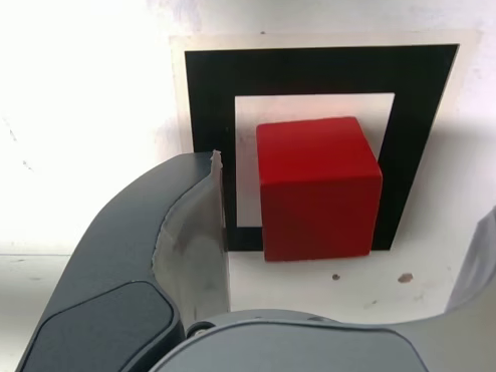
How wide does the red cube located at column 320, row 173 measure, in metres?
0.040 metres

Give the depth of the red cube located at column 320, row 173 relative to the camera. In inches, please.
5.2 inches

